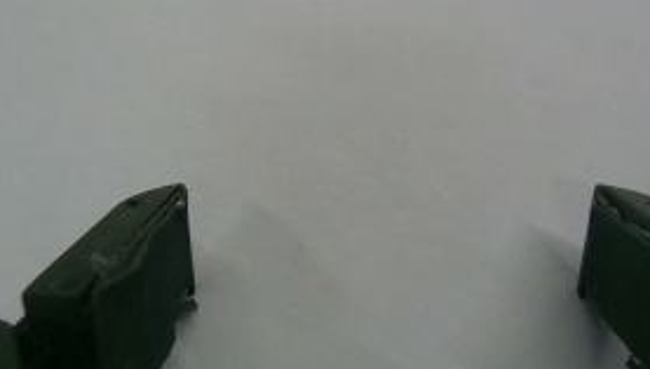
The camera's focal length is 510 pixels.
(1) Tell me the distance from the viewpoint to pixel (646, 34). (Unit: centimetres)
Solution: Roughly 14.3 cm
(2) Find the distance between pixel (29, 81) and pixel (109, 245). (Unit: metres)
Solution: Roughly 0.087 m
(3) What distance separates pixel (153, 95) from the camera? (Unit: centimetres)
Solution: Roughly 13.2 cm
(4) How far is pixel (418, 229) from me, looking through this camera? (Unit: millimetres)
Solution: Roughly 114 mm
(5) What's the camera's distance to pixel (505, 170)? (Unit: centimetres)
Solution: Roughly 12.1 cm
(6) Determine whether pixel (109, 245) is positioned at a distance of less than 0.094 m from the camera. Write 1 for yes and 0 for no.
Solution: 1
